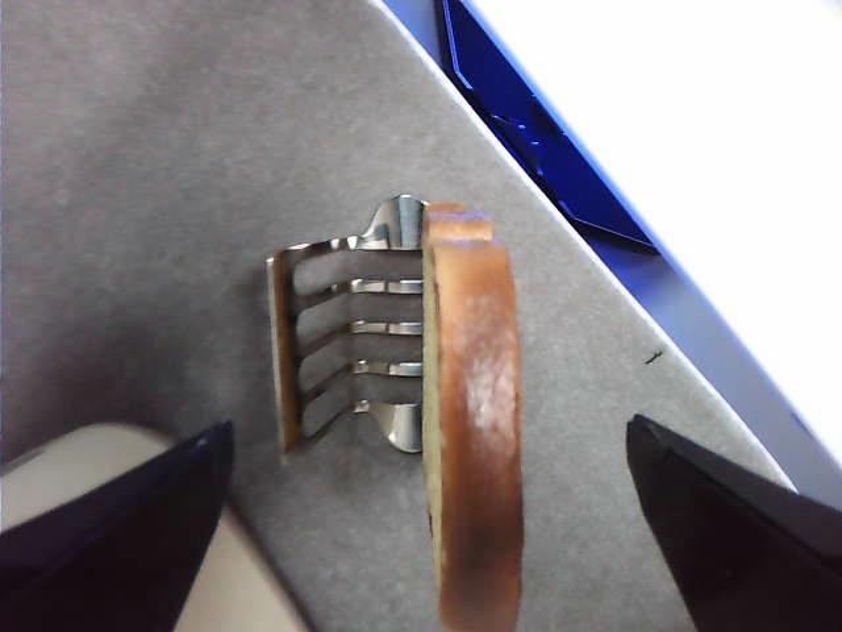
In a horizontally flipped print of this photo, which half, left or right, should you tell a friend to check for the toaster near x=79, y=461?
right
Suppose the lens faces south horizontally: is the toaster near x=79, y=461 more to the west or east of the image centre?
east
